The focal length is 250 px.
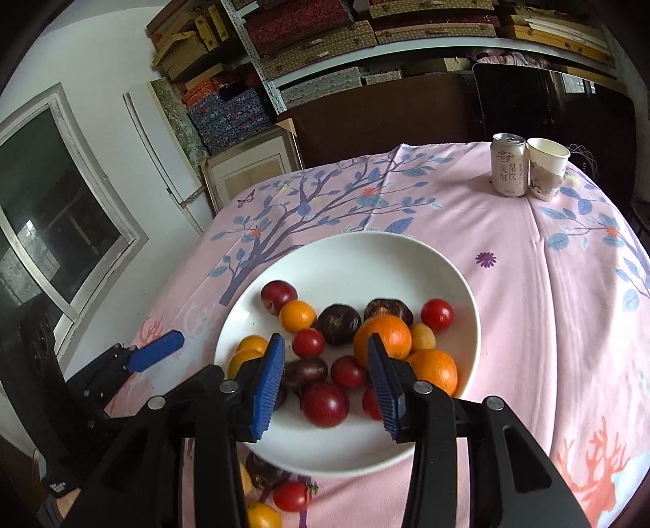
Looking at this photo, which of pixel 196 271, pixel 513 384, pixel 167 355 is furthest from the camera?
pixel 196 271

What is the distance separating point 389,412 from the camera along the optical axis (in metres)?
0.08

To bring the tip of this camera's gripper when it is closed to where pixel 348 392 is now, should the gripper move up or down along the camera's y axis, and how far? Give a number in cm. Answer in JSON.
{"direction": "down", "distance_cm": 6.2}

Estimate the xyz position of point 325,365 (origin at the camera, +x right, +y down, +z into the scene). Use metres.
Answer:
(-0.001, 0.073, 0.198)

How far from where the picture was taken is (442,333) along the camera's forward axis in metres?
0.20

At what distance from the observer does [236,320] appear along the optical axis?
0.903 feet

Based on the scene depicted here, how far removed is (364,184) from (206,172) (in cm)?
125.8

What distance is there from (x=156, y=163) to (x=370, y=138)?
1.16 meters

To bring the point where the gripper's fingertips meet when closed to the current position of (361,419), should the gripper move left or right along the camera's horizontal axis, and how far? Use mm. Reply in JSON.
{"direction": "right", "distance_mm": 27}

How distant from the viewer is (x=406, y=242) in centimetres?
26.0

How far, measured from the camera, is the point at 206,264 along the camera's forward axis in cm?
45.5

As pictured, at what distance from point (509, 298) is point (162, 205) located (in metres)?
1.53

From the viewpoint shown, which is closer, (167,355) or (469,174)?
(167,355)

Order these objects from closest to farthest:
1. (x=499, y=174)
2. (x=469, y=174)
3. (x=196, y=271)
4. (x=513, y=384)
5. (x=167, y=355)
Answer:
1. (x=513, y=384)
2. (x=167, y=355)
3. (x=499, y=174)
4. (x=469, y=174)
5. (x=196, y=271)

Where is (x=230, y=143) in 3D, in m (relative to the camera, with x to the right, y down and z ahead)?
(-0.588, -0.813, 1.293)

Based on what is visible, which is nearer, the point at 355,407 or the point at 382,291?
the point at 355,407

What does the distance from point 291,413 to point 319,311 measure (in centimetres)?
11.4

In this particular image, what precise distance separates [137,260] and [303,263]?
120.2cm

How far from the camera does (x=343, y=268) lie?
29.5 centimetres

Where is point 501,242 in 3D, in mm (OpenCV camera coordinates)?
(215, -42, 250)

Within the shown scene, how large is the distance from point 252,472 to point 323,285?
0.21 m

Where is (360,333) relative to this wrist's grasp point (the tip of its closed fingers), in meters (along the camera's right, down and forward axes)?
(0.024, 0.005, 0.052)

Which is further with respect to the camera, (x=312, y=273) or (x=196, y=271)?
(x=196, y=271)

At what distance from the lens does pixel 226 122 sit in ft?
3.90

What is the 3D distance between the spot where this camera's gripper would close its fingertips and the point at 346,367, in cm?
7.0

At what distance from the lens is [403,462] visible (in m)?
0.15

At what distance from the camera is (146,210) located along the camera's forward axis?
3.503 feet
